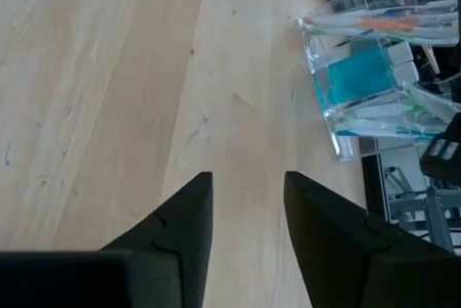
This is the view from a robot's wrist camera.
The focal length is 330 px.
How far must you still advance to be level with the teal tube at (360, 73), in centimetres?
27.5 centimetres
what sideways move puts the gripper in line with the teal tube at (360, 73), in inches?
6.0 inches to the right
